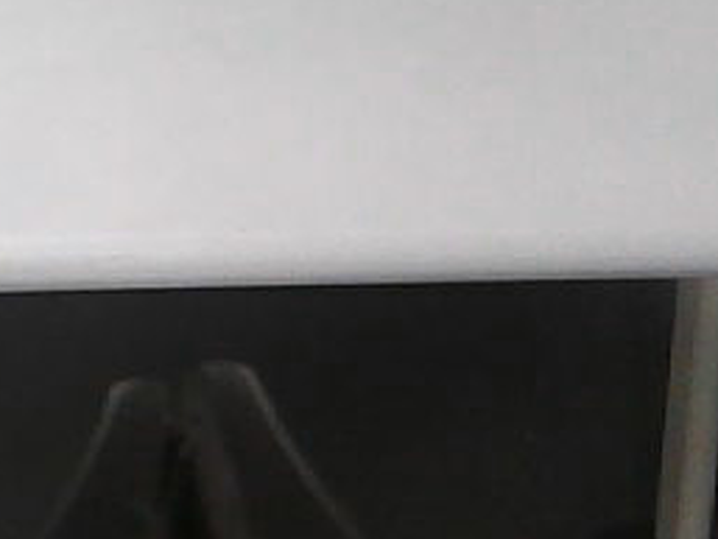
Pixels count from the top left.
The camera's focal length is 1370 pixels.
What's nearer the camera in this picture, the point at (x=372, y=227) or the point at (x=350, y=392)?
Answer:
point at (x=372, y=227)
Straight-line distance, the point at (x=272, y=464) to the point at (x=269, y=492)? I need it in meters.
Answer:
0.004
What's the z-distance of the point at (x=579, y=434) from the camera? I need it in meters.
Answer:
1.179
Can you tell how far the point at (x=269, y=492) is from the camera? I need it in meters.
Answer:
0.093
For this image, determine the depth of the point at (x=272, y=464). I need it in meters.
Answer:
0.097
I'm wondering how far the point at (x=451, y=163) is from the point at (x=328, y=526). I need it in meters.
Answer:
0.318
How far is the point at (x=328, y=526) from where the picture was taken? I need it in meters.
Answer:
0.089
